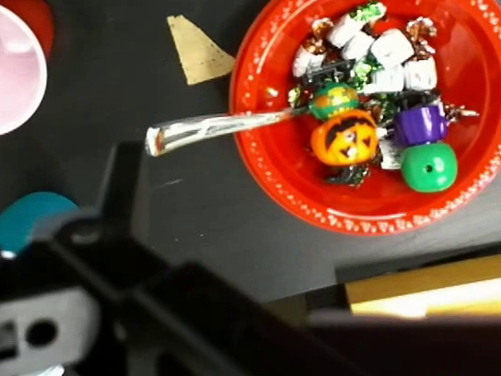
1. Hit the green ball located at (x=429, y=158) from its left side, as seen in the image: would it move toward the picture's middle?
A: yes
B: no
B
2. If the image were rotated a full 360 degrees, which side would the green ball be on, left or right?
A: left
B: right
B
